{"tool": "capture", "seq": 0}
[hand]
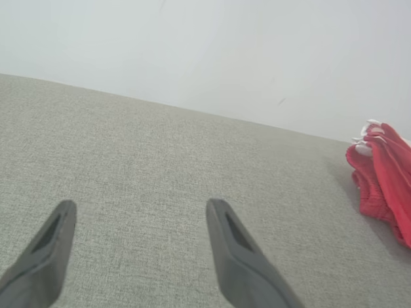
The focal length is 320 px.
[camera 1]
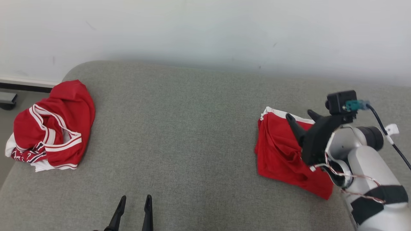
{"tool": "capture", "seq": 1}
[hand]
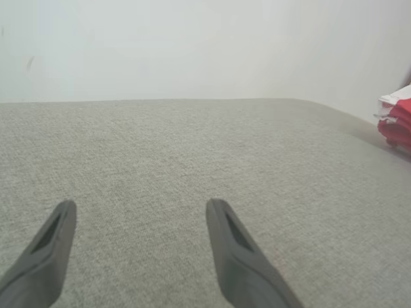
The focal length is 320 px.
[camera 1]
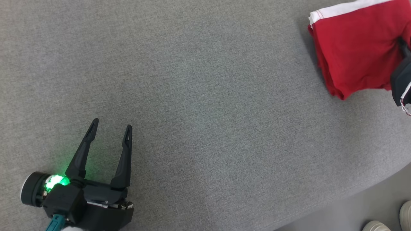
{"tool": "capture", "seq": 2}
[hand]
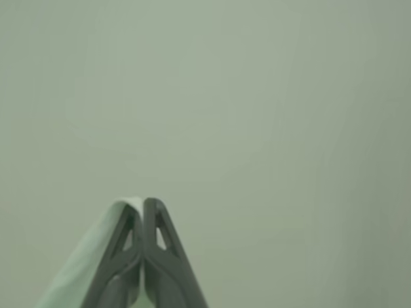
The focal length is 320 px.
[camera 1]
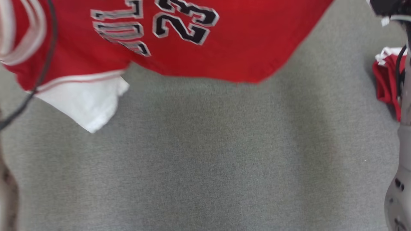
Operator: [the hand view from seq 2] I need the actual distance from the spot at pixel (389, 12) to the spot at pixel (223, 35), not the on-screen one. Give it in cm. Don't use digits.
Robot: Twenty-seven centimetres.
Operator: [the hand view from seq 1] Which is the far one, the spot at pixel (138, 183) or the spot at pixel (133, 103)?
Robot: The spot at pixel (133, 103).
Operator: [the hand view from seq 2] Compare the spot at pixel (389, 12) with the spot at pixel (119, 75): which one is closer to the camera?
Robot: The spot at pixel (119, 75).
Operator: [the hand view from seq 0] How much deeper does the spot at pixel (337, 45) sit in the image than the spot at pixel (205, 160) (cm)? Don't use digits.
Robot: Thirty-three centimetres.
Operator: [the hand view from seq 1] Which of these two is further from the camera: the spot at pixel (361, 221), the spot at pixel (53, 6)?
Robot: The spot at pixel (53, 6).
